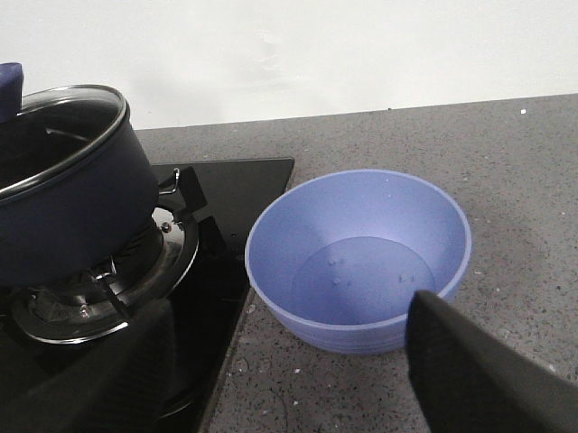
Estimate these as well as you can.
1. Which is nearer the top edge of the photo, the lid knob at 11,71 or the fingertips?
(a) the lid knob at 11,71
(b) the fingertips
a
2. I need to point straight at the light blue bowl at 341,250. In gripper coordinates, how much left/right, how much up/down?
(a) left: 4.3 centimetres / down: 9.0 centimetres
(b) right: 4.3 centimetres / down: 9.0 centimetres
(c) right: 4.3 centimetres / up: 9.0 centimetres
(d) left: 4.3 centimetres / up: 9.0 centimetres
b
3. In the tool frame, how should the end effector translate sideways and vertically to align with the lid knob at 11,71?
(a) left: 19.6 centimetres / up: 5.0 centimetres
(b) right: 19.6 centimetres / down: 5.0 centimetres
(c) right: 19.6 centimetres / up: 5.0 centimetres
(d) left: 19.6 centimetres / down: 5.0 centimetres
a
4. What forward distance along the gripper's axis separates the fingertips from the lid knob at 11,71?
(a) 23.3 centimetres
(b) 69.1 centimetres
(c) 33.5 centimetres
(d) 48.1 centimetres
a
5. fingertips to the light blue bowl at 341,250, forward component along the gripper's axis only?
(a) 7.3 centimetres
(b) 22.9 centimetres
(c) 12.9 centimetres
b
